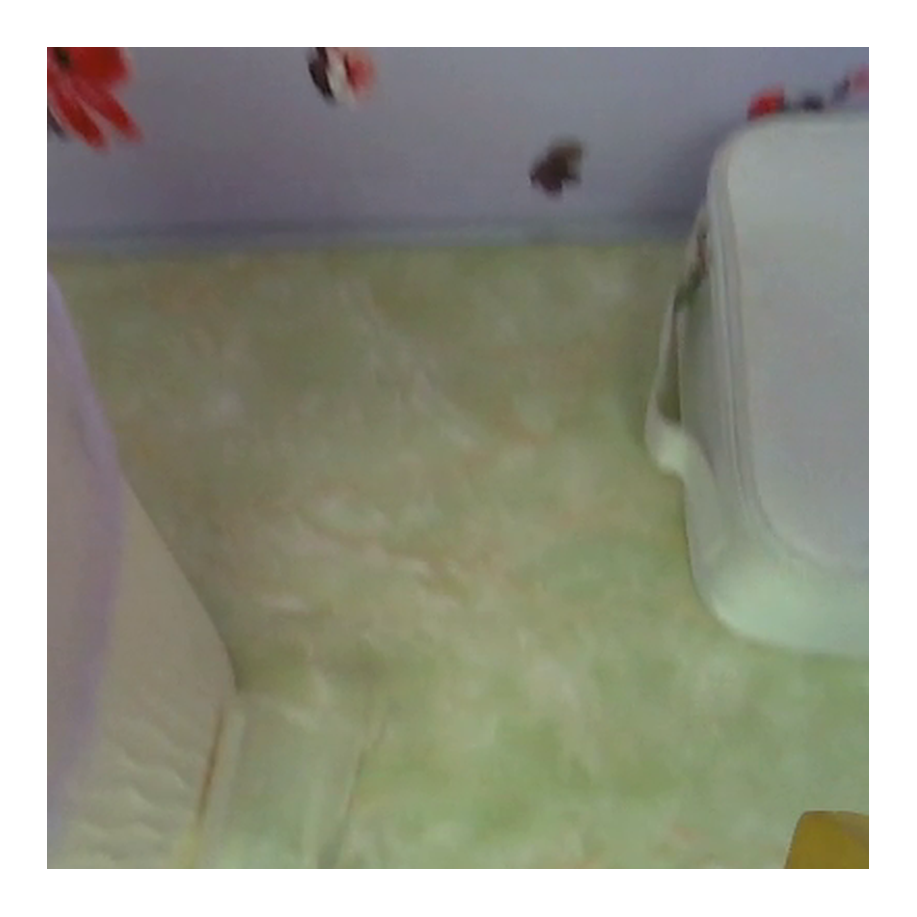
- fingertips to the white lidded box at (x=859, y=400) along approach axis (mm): 267
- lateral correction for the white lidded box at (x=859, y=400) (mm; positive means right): +208
